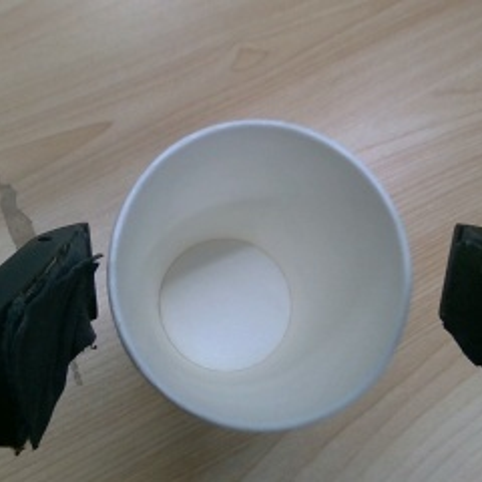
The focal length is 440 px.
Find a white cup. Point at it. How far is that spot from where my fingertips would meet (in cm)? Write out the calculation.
Where the fingertips would meet: at (264, 266), depth ≈ 11.2 cm
White cup: at (258, 272), depth ≈ 17.9 cm
Forward = object depth - fingertip depth = 17.9 - 11.2 = 6.7 cm
Right of the fingertips ≈ 0.4 cm
Down from the fingertips ≈ 0.6 cm
Straight-line distance = √(forward² + right² + down²) = √(6.7² + 0.4² + 0.6²) = 6.7 cm
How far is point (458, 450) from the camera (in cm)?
17.0
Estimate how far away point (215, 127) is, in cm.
10.8
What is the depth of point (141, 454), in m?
0.157
